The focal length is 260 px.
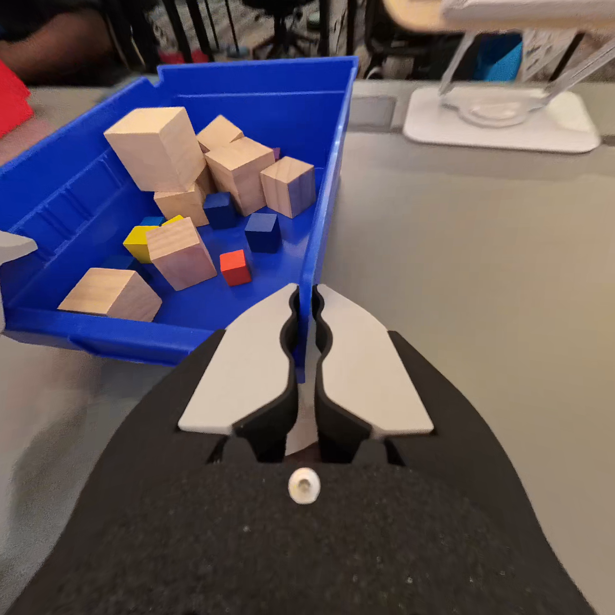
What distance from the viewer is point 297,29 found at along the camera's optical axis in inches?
101.13

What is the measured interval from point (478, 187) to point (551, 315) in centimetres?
16.5

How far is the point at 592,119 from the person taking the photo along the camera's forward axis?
343 millimetres

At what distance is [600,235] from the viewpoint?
0.791ft

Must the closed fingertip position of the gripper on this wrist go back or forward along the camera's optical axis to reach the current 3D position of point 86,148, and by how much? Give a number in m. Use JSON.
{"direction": "forward", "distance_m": 0.074}

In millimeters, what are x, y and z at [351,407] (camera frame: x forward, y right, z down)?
(68, 12, 26)

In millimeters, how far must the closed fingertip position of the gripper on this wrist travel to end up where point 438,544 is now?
114

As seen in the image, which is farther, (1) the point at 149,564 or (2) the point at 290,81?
(2) the point at 290,81

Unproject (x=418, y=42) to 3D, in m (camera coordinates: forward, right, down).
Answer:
(1.179, 0.509, -1.212)

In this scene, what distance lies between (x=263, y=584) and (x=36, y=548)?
21.6 centimetres

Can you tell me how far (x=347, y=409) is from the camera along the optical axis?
0.221 ft

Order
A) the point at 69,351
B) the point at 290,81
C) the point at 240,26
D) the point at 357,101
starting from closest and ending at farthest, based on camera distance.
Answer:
the point at 69,351, the point at 290,81, the point at 357,101, the point at 240,26

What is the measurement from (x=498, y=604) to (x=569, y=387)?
20.5 centimetres

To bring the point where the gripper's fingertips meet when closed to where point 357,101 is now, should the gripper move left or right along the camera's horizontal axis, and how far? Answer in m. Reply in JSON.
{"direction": "right", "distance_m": 0.083}

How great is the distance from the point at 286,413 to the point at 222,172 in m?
0.252

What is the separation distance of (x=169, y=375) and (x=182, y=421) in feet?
0.058

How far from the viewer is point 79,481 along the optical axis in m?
0.169

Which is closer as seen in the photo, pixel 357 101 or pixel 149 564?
pixel 149 564

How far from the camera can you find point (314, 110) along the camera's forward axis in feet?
0.887

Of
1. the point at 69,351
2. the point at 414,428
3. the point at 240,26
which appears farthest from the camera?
the point at 240,26

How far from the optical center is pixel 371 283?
234 mm

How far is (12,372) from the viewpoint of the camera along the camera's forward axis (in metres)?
0.213

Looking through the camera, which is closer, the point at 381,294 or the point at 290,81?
the point at 381,294

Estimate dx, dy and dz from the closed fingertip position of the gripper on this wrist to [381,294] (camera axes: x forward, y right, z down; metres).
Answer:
(0.083, 0.066, -0.001)

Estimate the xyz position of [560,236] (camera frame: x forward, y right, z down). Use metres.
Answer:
(0.244, 0.239, -0.067)

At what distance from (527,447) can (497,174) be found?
0.951ft

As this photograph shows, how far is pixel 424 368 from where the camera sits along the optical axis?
0.080 metres
